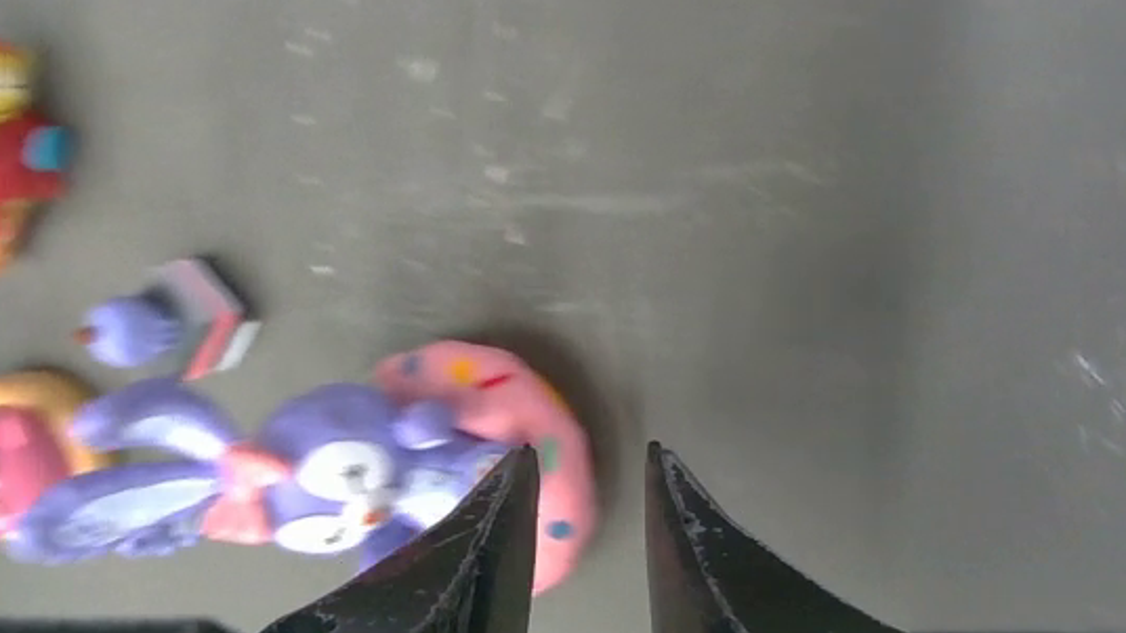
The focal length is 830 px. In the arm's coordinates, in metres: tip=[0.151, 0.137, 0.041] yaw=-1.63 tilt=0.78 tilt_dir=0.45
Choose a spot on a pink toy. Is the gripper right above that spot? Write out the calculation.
Pink toy: pixel (501, 402)
Going straight down, the gripper lands at: (654, 419)
Gap right in the image ≈ -0.024 m
Gap up in the image ≈ 0.006 m
Image right, in the arm's axes = (cos(yaw), sin(yaw)) = (cos(-1.63), sin(-1.63)) = (-0.059, -0.998)
Image up, in the arm's axes = (-sin(yaw), cos(yaw)) = (0.998, -0.059)
Move = gap right × image right + gap up × image up = -0.024 × (-0.059, -0.998) + 0.006 × (0.998, -0.059) = (0.007, 0.024) m
Target = tip + move = (0.151, 0.137) + (0.007, 0.024) = (0.158, 0.161) m
Distance to move = √(0.007² + 0.024²) = 0.025 m
Lined up (within 0.02 m)? 0.025 ≥ 0.02, so no
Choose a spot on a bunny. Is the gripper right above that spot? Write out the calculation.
Bunny: pixel (347, 470)
Going straight down, the gripper lands at: (654, 419)
Gap right in the image ≈ -0.044 m
Gap up in the image ≈ -0.005 m
Image right, in the arm's axes = (cos(yaw), sin(yaw)) = (cos(-1.63), sin(-1.63)) = (-0.059, -0.998)
Image up, in the arm's axes = (-sin(yaw), cos(yaw)) = (0.998, -0.059)
Move = gap right × image right + gap up × image up = -0.044 × (-0.059, -0.998) + (-0.005) × (0.998, -0.059) = (-0.002, 0.044) m
Target = tip + move = (0.151, 0.137) + (-0.002, 0.044) = (0.149, 0.181) m
Distance to move = √((-0.002)² + 0.044²) = 0.044 m
Lined up (within 0.02 m)? 0.044 ≥ 0.02, so no
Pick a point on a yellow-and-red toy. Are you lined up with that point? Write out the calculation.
Yellow-and-red toy: pixel (3, 154)
Going straight down, the gripper lands at: (654, 419)
Gap right in the image ≈ -0.171 m
Gap up in the image ≈ 0.055 m
Image right, in the arm's axes = (cos(yaw), sin(yaw)) = (cos(-1.63), sin(-1.63)) = (-0.059, -0.998)
Image up, in the arm's axes = (-sin(yaw), cos(yaw)) = (0.998, -0.059)
Move = gap right × image right + gap up × image up = -0.171 × (-0.059, -0.998) + 0.055 × (0.998, -0.059) = (0.065, 0.167) m
Target = tip + move = (0.151, 0.137) + (0.065, 0.167) = (0.216, 0.304) m
Distance to move = √(0.065² + 0.167²) = 0.179 m
Lined up (within 0.02 m)? 0.179 ≥ 0.02, so no
